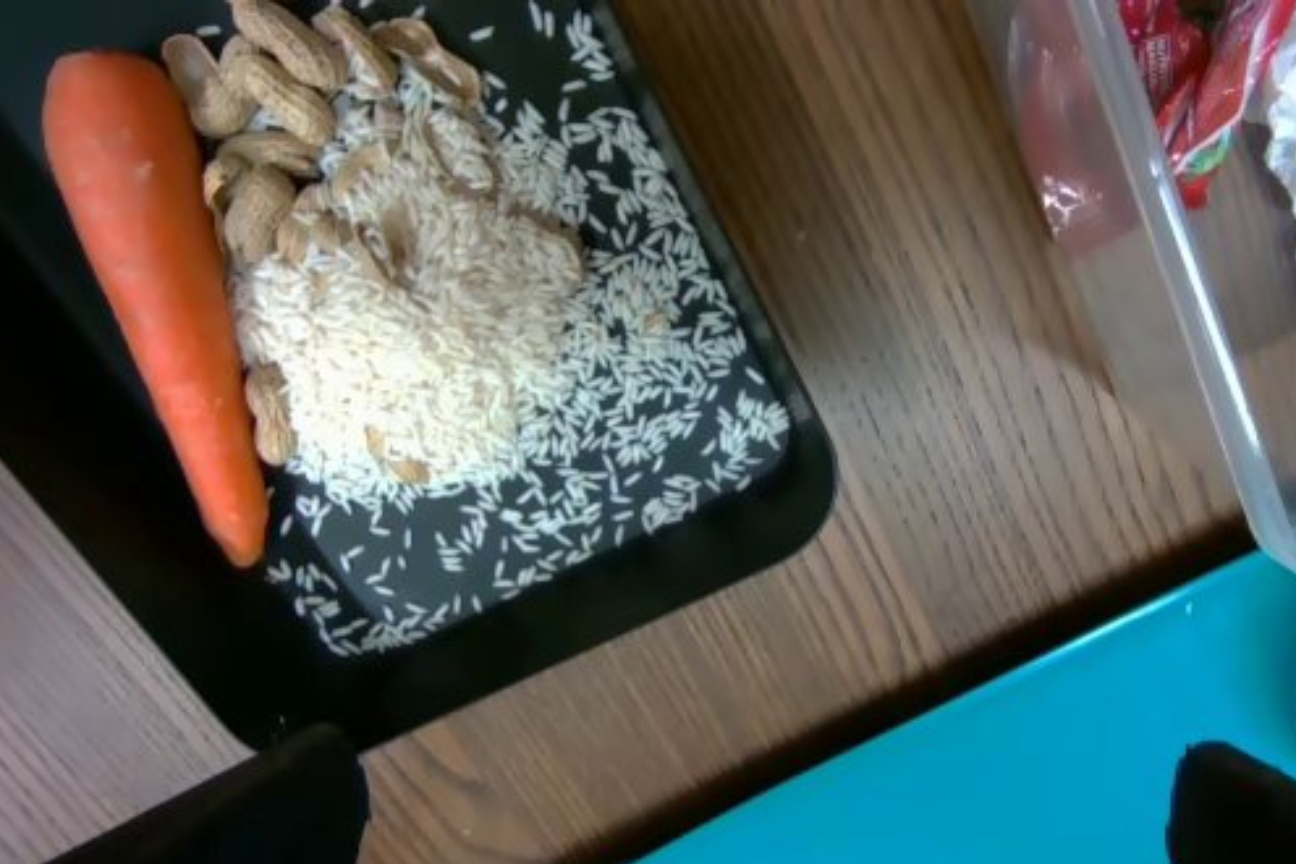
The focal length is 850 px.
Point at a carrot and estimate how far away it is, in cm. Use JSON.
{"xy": [163, 289], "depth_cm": 21.2}
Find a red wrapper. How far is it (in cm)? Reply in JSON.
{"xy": [1182, 64], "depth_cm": 20.4}
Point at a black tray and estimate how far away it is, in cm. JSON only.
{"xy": [744, 524], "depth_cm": 25.5}
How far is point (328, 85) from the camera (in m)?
0.21
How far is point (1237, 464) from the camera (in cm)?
16.0
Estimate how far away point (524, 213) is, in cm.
22.6
